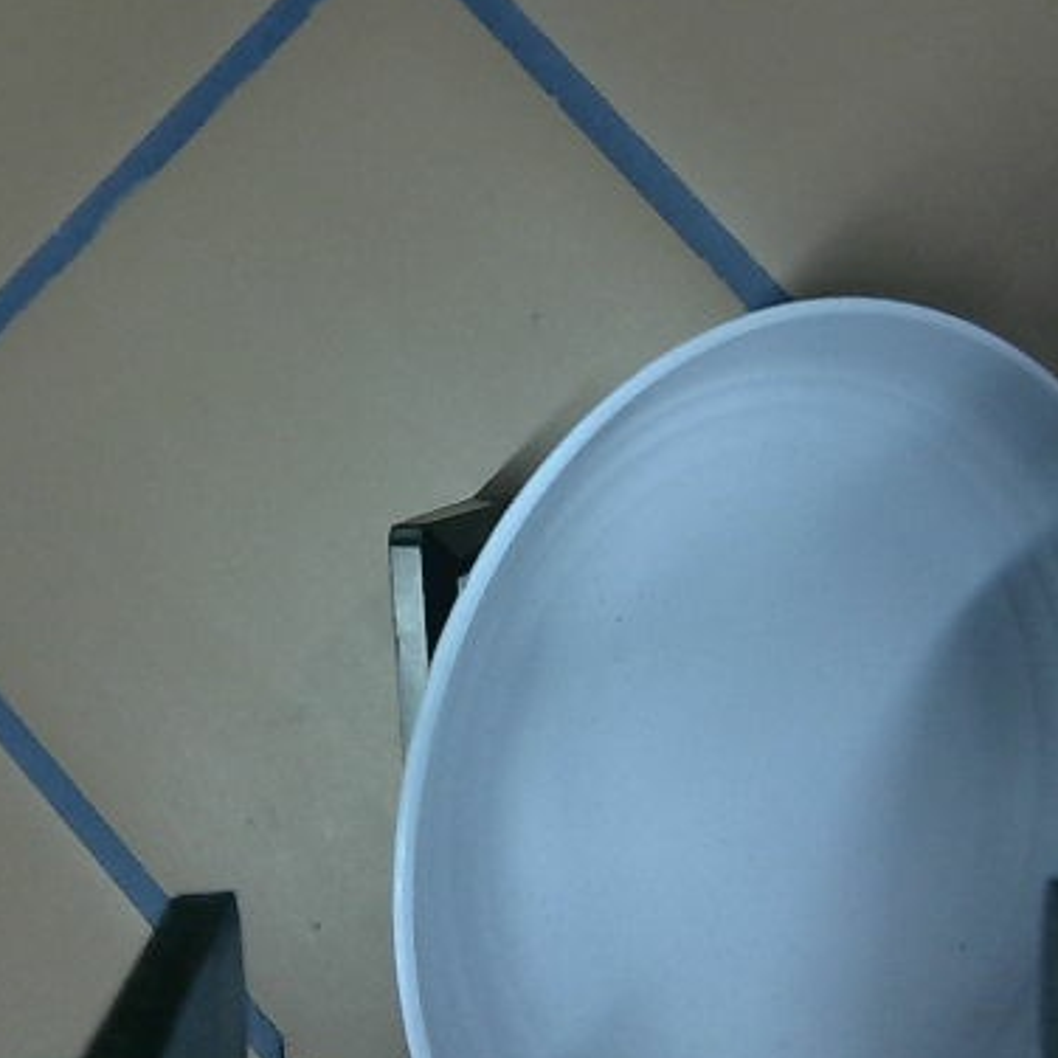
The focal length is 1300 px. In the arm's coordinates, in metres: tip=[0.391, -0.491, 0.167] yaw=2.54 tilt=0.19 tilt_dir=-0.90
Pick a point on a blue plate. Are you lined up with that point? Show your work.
Blue plate: pixel (806, 727)
Going straight down, the gripper lands at: (691, 692)
Offset right in the image ≈ 0.023 m
Offset up in the image ≈ -0.009 m
Image right, in the arm's axes = (cos(yaw), sin(yaw)) = (cos(2.54), sin(2.54)) = (-0.824, 0.566)
Image up, in the arm's axes = (-sin(yaw), cos(yaw)) = (-0.566, -0.824)
Move = offset right * image right + offset up * image up = 0.023 * (-0.824, 0.566) + (-0.009) * (-0.566, -0.824) = (-0.014, 0.020) m
Target = tip + move = (0.391, -0.491) + (-0.014, 0.020) = (0.377, -0.471) m
Length of the move = sqrt((-0.014)^2 + 0.020^2) = 0.024 m
Lined up (within 0.02 m)? 0.024 >= 0.02, so no
